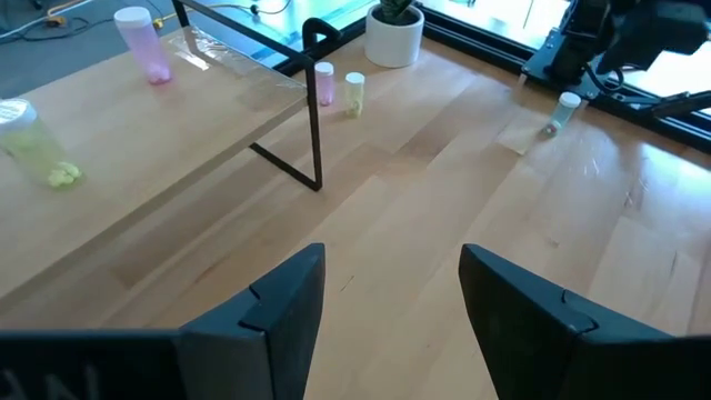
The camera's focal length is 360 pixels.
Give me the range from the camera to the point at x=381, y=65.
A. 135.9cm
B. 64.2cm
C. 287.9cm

B. 64.2cm

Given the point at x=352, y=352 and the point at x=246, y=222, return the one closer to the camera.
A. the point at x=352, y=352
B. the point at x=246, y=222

A. the point at x=352, y=352

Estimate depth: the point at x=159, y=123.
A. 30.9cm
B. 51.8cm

A. 30.9cm

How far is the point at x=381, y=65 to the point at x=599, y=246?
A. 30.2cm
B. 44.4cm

B. 44.4cm

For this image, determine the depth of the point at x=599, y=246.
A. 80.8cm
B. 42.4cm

B. 42.4cm

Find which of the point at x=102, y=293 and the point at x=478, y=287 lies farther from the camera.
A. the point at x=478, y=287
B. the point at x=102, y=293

B. the point at x=102, y=293

